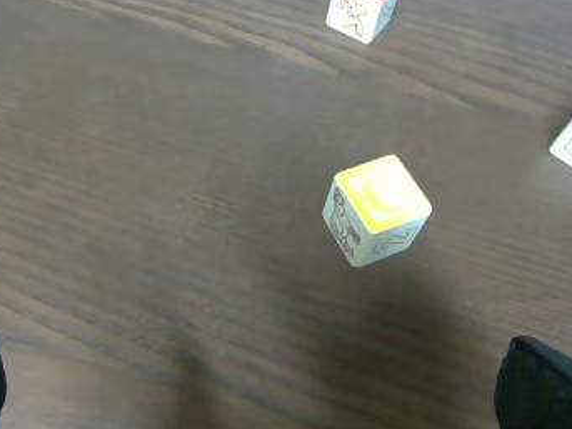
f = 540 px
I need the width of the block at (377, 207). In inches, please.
1.6in
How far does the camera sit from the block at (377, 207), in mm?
210mm
